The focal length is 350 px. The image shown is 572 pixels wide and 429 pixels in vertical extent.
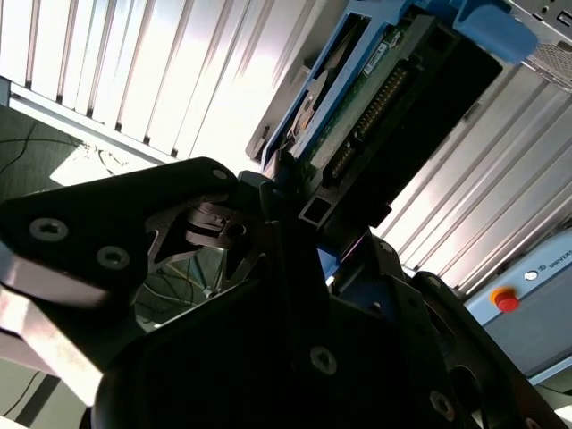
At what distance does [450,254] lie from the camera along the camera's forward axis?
21.01 inches

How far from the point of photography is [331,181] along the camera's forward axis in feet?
0.372

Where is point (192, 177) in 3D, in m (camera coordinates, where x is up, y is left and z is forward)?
(0.010, 0.027, 0.103)

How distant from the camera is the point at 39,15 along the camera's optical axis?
0.406 m

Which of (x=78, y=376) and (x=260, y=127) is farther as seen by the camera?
(x=260, y=127)

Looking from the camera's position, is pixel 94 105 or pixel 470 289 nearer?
pixel 94 105

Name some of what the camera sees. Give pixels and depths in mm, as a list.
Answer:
- disk (375, 85): 106 mm

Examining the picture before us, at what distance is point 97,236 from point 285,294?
42 mm

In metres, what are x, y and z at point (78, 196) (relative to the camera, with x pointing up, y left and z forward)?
(0.004, 0.046, 0.079)

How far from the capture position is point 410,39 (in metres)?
0.098

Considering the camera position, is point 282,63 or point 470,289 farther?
point 470,289

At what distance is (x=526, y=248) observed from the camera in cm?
51.7

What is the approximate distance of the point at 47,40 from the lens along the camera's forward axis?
419 millimetres

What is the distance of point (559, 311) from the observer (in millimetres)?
534

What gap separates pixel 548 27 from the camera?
0.229m

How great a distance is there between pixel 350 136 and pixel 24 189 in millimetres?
1841

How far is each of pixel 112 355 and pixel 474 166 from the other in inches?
19.52

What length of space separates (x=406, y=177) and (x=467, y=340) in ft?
0.172
